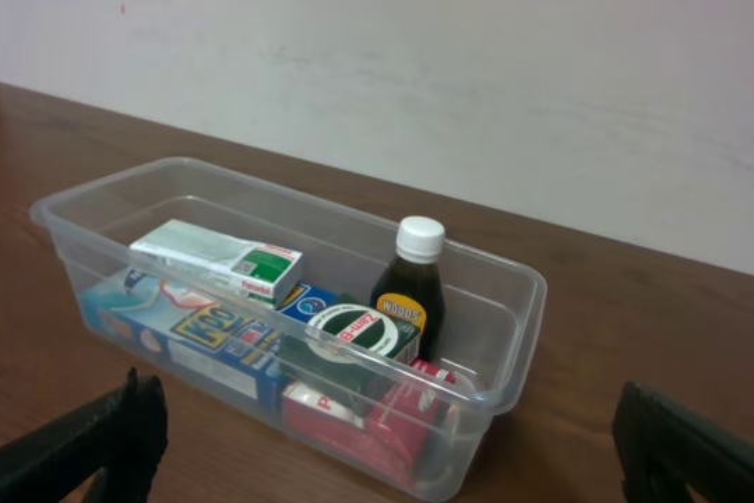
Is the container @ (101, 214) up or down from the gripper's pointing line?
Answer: down
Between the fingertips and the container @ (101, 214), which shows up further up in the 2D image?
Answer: the container @ (101, 214)
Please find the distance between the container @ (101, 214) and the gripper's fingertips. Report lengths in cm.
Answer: 32.7cm
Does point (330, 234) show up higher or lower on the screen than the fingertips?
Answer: higher
